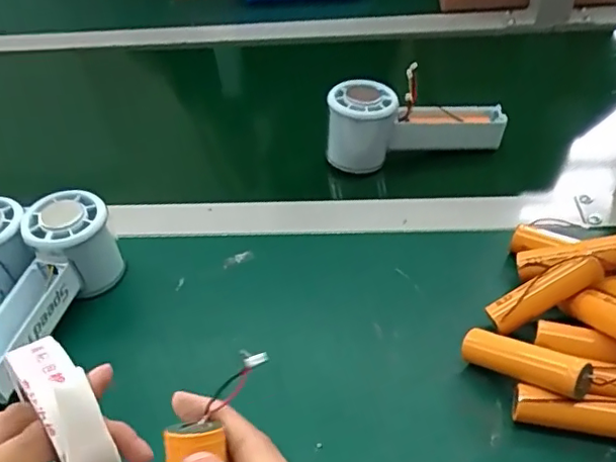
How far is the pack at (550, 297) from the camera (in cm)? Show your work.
Edge pixels: (492, 323), (598, 260)
Physical size ~ 7.8 cm
Size in the image = sqrt((598 - 492)**2 + (323 - 260)**2) = 123 px
Focal length ~ 580 px
Depth = focal length * physical size / size in the image = 580 * 7.8 / 123 = 36.8 cm
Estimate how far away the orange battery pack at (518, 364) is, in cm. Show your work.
Edge pixels: (462, 342), (591, 384)
Physical size ~ 7.9 cm
Size in the image = sqrt((591 - 462)**2 + (384 - 342)**2) = 136 px
Depth = focal length * physical size / size in the image = 580 * 7.9 / 136 = 33.7 cm
